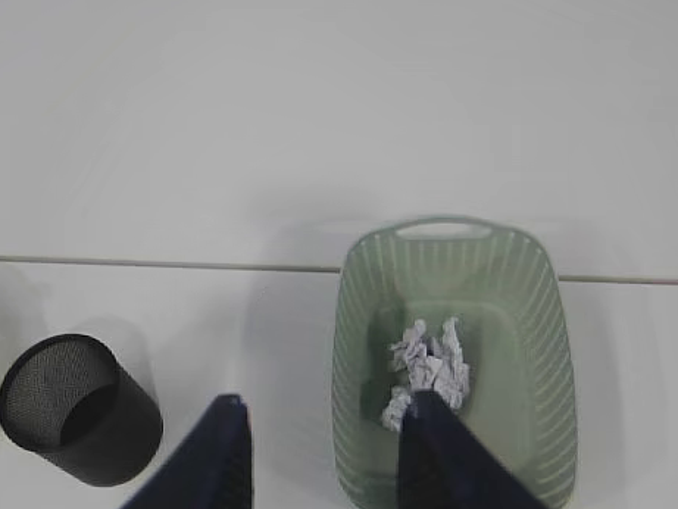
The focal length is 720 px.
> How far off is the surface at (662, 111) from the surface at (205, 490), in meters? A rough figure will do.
about 0.68 m
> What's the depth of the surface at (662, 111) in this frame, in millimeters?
about 667 mm
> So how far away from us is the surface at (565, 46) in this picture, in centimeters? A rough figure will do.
about 72 cm
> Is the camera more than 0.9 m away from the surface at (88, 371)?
no
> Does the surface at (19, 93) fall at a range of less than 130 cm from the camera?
yes
